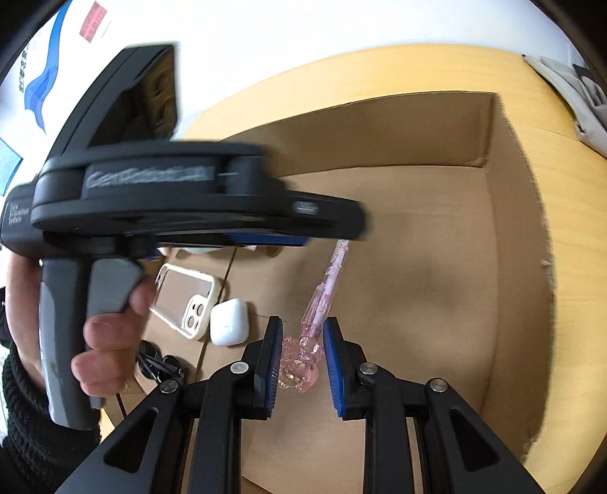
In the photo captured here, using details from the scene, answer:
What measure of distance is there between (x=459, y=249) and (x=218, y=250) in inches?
10.06

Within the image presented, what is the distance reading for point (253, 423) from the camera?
168 millimetres

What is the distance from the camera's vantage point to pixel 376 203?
199 millimetres

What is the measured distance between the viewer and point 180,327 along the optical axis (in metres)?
0.25

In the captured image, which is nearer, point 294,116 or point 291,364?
point 291,364

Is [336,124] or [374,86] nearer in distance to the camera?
[336,124]

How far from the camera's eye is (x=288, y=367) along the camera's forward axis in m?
0.12

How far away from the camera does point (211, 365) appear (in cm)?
21.4

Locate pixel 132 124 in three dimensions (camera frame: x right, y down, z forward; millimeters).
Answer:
(-80, -66, 75)

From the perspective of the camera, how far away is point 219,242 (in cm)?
14.9

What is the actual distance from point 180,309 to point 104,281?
0.21m

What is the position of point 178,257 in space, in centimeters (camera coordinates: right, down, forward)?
(-18.2, -0.6, 31.2)

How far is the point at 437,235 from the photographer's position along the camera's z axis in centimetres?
16.2

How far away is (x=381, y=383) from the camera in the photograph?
69mm

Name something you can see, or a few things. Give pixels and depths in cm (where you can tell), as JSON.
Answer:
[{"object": "clear glossy pink plastic pen", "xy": [322, 292]}, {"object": "smooth white plastic earbud case", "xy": [229, 322], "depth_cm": 19.9}]

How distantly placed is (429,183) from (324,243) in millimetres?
114

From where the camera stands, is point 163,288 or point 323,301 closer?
point 323,301

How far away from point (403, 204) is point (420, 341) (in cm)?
11.6
